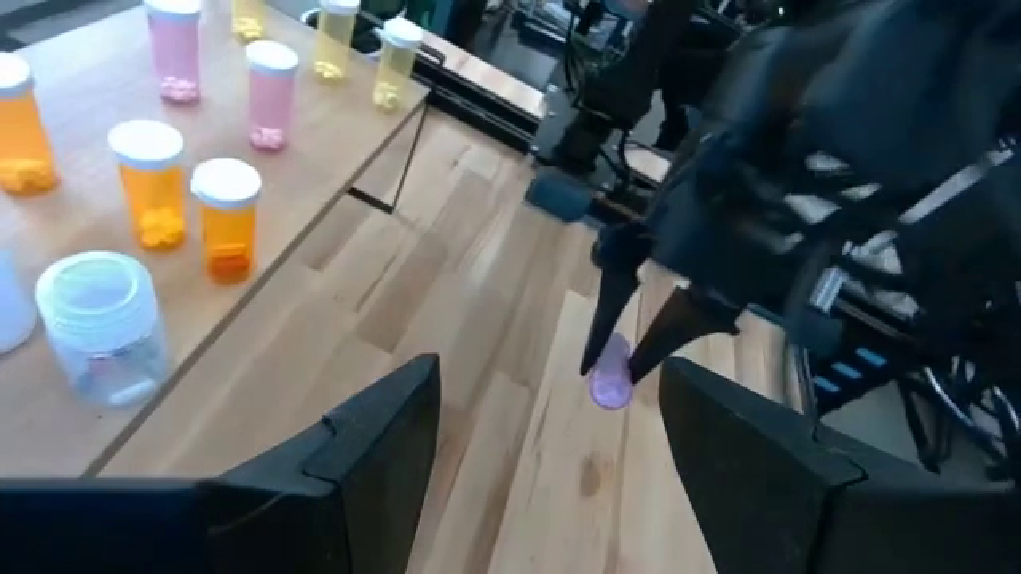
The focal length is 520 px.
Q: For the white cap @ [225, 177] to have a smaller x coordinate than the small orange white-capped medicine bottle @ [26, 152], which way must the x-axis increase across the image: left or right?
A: left
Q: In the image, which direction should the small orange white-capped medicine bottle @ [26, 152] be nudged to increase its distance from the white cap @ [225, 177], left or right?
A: left
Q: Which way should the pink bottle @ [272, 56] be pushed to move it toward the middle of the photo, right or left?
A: right
